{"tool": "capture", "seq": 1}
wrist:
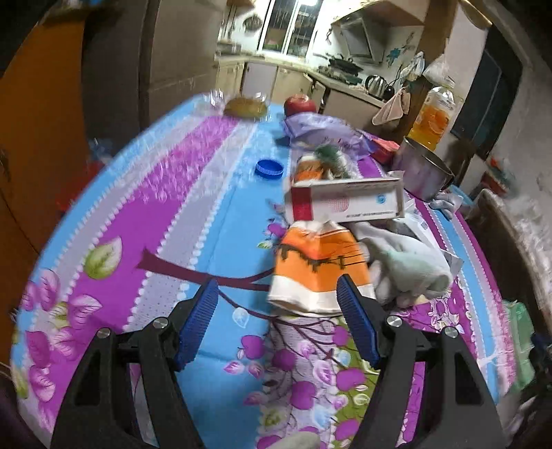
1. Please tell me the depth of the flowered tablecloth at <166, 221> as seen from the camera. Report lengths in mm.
202
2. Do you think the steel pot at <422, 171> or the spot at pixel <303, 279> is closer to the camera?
spot at pixel <303, 279>
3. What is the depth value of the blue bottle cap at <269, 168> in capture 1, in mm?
294
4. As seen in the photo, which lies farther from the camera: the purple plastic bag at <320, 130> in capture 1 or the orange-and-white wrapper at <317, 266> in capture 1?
purple plastic bag
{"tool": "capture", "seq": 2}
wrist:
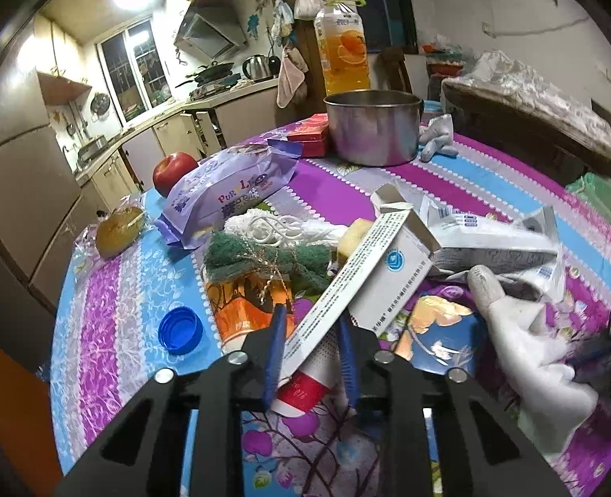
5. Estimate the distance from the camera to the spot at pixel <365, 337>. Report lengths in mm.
88
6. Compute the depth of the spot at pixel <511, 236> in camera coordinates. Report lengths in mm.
130
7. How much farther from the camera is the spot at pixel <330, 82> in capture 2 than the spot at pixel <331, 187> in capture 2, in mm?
103
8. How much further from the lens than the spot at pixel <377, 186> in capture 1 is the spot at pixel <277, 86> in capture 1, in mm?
2145
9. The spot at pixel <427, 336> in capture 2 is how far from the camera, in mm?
127
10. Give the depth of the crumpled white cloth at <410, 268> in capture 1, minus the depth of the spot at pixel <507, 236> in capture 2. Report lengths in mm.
34
